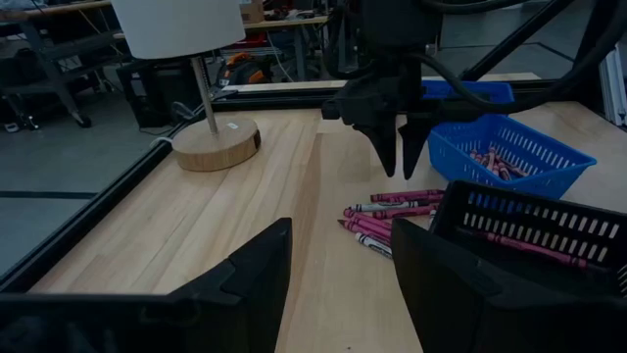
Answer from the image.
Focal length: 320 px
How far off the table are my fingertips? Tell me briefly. To bring its tips level with the table, the hand must descend 0.166m.
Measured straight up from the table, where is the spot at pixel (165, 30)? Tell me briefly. Measured up from the table, the spot at pixel (165, 30) is at 0.195m.
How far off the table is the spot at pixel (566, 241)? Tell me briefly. Measured up from the table, the spot at pixel (566, 241) is at 0.018m.
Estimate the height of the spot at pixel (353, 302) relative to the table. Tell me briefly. The spot at pixel (353, 302) is 0.000m above the table.
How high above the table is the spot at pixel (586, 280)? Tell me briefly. Measured up from the table, the spot at pixel (586, 280) is at 0.000m.
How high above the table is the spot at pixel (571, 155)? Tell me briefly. Relative to the table, the height of the spot at pixel (571, 155) is 0.052m.
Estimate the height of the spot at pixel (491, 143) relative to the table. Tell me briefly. The spot at pixel (491, 143) is 0.020m above the table.
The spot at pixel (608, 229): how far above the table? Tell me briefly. Relative to the table, the height of the spot at pixel (608, 229) is 0.039m.
